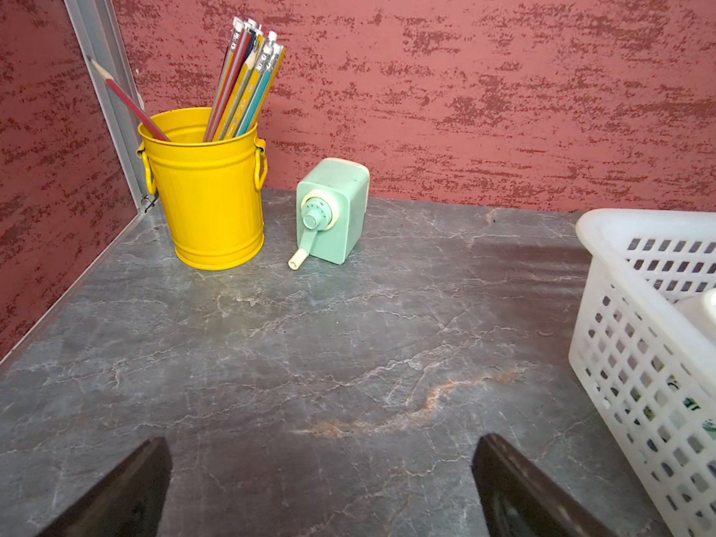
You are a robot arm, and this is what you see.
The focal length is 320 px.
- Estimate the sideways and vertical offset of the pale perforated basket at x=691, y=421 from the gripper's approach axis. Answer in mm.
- right: 170 mm; down: 36 mm
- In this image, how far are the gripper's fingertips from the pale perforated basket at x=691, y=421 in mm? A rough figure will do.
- around 177 mm
